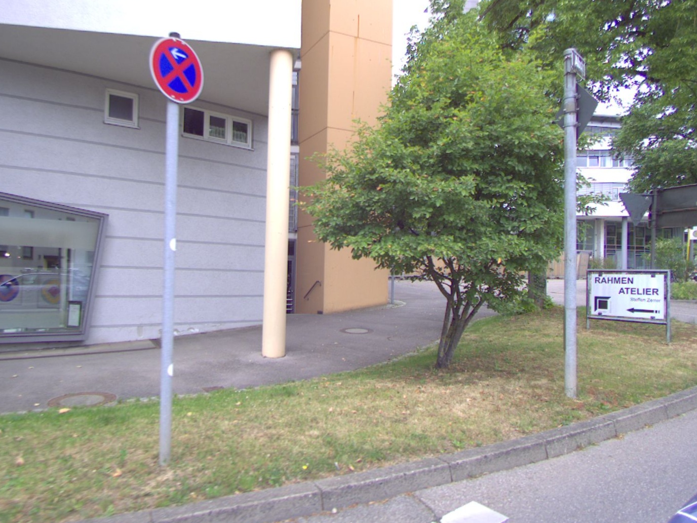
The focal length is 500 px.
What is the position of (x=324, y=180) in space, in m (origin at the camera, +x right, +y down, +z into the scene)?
(-0.33, -1.07, 6.87)

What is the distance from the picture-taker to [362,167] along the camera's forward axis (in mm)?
6053

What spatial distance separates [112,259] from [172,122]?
7.46 metres

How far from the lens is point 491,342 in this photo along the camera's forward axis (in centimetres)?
859

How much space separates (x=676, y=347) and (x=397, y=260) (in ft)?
16.4

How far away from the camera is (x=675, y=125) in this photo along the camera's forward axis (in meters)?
24.6

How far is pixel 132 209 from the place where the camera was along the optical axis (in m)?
9.96

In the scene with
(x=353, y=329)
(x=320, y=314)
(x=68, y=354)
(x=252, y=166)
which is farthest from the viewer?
(x=320, y=314)

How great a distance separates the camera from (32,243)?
8597mm

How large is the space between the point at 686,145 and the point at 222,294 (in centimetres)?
1748

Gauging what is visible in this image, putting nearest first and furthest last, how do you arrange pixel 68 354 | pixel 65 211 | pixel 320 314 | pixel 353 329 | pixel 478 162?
pixel 478 162, pixel 68 354, pixel 65 211, pixel 353 329, pixel 320 314

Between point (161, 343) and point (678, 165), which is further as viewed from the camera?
point (678, 165)

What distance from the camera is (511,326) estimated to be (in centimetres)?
1005

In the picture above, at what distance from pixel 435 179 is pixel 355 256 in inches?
54.8

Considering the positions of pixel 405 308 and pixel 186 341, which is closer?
pixel 186 341

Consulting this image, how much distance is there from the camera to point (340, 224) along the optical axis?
21.3 ft

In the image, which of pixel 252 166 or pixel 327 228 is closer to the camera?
pixel 327 228

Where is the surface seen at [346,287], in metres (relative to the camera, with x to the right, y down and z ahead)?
(-0.07, 0.72, 14.78)

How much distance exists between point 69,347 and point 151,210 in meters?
3.11

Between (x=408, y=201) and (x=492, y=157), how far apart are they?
1.00 meters

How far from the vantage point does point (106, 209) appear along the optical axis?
9.64 metres

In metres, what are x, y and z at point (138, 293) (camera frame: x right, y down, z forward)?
(-4.35, 0.65, 10.00)

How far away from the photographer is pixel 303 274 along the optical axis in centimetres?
1570
